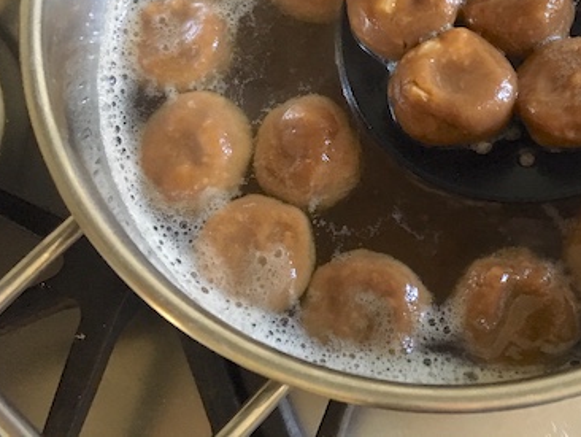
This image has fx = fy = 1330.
The width of the wet dough ball at pixel (365,302) is 41 mm.
